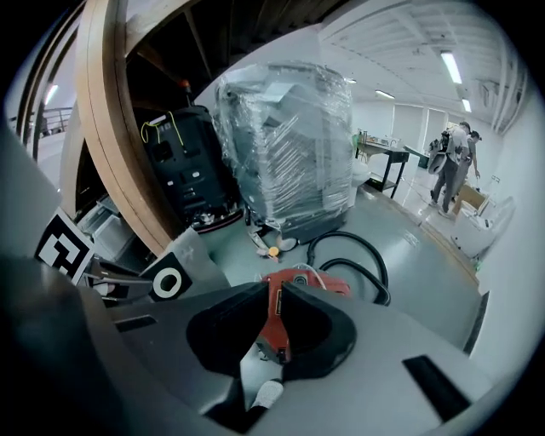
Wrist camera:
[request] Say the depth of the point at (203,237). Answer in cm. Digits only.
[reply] 108.4
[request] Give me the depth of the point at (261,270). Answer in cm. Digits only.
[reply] 78.7
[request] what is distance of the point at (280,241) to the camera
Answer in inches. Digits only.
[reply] 31.7
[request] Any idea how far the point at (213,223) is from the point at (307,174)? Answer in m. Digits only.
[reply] 0.898
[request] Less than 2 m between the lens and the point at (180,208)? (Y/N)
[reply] Y
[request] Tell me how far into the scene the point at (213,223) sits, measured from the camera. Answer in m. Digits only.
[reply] 1.092
